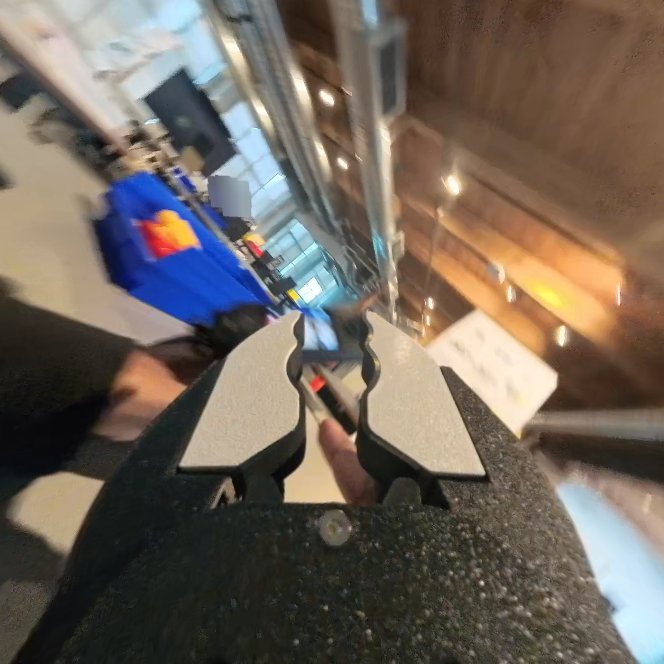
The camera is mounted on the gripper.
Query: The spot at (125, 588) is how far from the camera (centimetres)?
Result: Depth: 4.1 centimetres.
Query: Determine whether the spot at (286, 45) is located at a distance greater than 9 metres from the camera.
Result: no
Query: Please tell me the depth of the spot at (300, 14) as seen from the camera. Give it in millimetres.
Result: Depth: 3549 millimetres.
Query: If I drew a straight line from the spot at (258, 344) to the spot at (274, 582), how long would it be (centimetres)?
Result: About 6.8 centimetres, straight-line.
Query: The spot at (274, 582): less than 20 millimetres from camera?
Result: no
